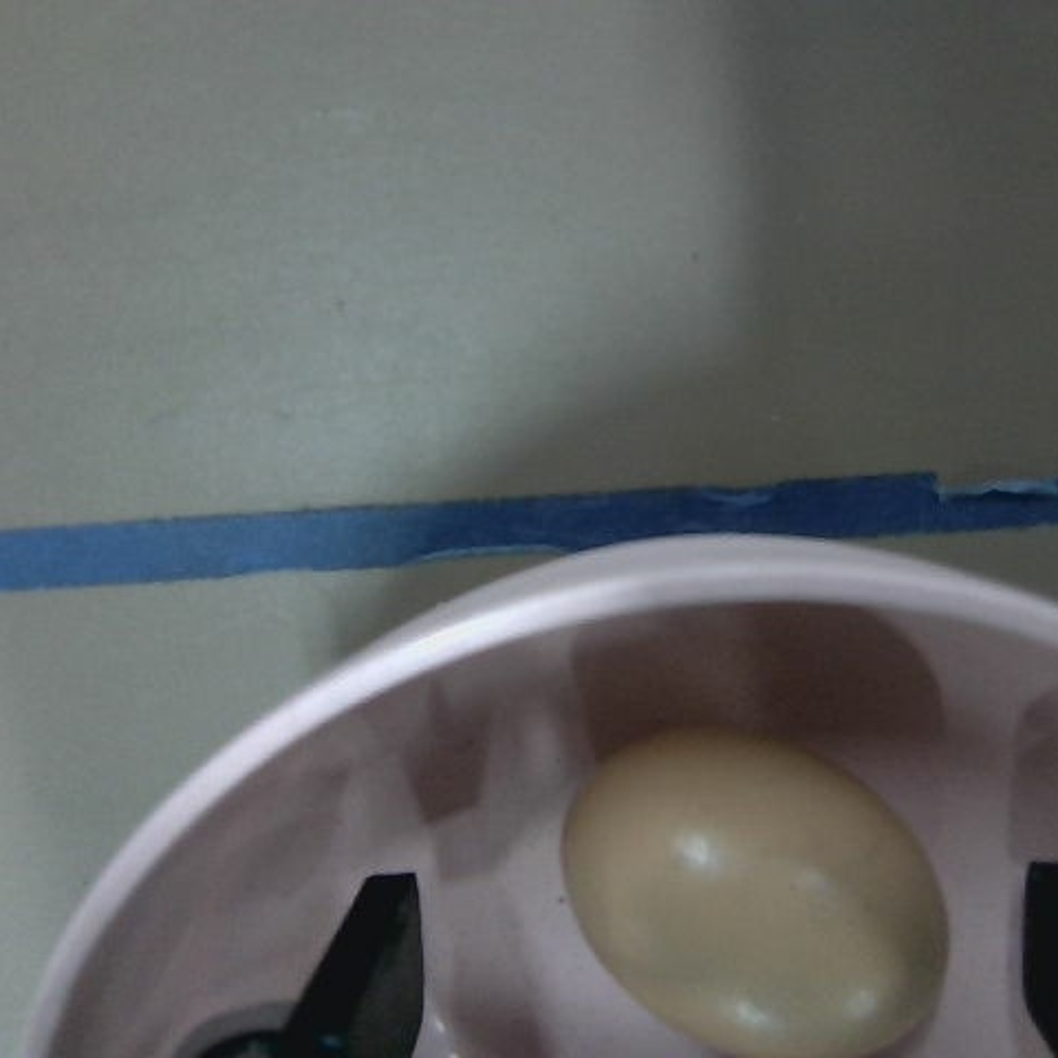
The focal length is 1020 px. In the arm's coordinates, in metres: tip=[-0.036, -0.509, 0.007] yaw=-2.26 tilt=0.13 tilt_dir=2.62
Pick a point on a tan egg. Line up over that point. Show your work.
Tan egg: at (761, 893)
Where the gripper would land: (715, 899)
Offset right in the picture ≈ 0.004 m
Offset up in the picture ≈ 0.015 m
Picture right, in the arm's axes = (cos(yaw), sin(yaw)) = (cos(-2.26), sin(-2.26)) = (-0.636, -0.772)
Picture up, in the arm's axes = (-sin(yaw), cos(yaw)) = (0.772, -0.636)
Move = offset right · picture right + offset up · picture up = 0.004 · (-0.636, -0.772) + 0.015 · (0.772, -0.636) = (0.009, -0.013) m
New position = tip + move = (-0.036, -0.509) + (0.009, -0.013) = (-0.027, -0.522) m
Length of the move = √(0.009² + (-0.013)²) = 0.016 m
Lined up before moving (within 0.02 m)? 0.016 < 0.02, so yes
